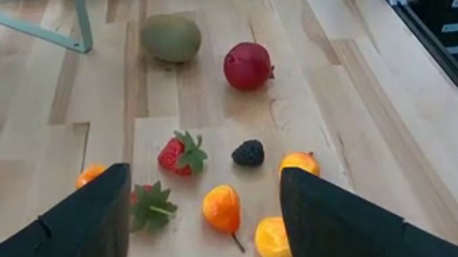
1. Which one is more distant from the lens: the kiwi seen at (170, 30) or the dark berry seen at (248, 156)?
kiwi
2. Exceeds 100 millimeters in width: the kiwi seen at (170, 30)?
no
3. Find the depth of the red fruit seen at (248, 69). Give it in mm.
424
